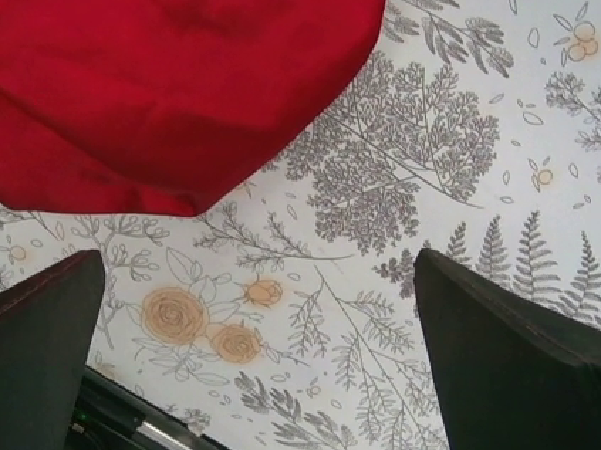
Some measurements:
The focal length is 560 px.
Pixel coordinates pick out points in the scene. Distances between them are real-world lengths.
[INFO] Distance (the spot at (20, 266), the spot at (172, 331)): 9.7 centimetres.
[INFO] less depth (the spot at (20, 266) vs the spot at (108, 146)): The spot at (108, 146).
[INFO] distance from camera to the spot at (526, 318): 10.0 centimetres.
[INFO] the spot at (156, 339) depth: 33.5 centimetres.
